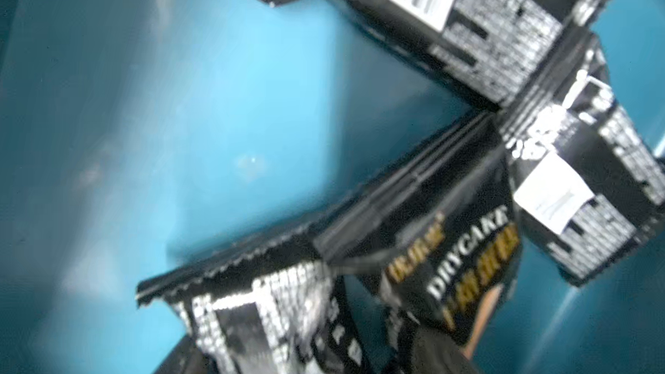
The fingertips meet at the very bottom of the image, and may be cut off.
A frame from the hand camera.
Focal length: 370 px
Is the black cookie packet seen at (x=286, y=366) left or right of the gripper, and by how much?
0.005 m to the left.
